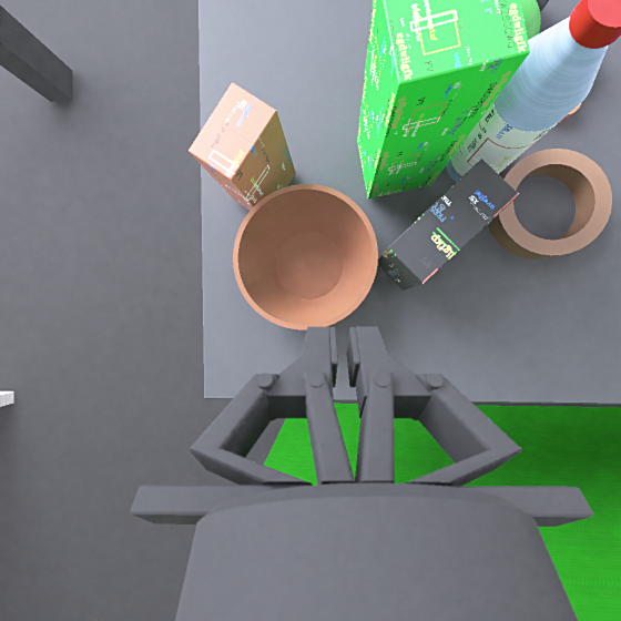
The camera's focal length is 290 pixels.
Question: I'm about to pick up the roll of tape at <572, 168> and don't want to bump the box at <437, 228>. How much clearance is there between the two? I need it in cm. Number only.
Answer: 1.3

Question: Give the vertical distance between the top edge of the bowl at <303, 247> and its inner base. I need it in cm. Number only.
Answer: 5.5

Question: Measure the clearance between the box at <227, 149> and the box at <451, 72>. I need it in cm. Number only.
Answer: 7.5

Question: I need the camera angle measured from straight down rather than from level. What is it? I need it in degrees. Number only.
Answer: 5

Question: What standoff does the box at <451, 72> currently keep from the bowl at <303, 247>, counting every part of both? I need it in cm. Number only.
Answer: 3.0

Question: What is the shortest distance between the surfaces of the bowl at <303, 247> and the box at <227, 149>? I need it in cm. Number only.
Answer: 0.6

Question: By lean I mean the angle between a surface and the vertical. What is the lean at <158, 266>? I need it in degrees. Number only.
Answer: 90

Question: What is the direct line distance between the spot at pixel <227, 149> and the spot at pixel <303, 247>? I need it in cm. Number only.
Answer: 13.0

